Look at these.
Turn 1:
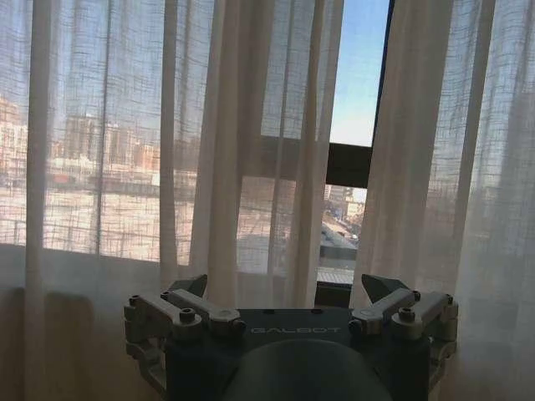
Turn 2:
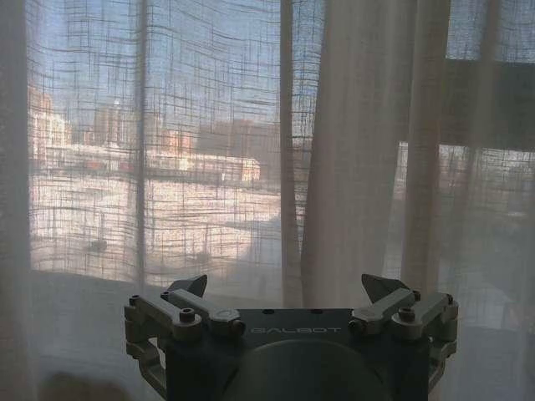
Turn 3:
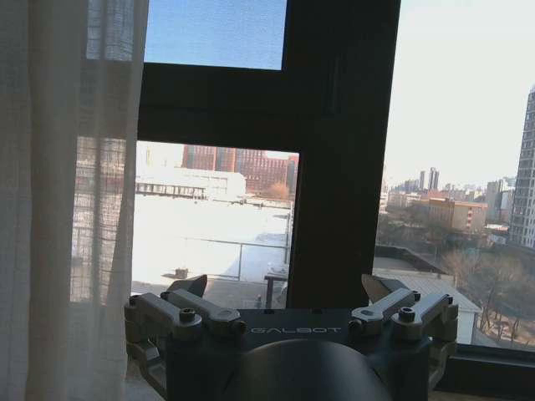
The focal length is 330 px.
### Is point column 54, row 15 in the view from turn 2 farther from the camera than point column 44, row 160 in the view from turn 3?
Yes.

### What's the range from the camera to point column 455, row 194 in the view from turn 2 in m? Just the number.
0.66

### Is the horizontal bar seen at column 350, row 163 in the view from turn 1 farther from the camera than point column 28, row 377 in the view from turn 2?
Yes.

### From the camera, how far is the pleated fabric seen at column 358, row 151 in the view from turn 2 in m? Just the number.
0.67

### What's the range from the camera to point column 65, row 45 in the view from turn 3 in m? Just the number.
0.50

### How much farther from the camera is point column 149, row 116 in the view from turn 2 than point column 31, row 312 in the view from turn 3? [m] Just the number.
0.19

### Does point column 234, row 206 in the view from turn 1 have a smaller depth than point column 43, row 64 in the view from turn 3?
No.

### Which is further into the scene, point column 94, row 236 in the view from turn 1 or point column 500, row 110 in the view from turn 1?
point column 94, row 236 in the view from turn 1

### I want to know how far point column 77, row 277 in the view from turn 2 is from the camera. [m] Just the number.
0.77

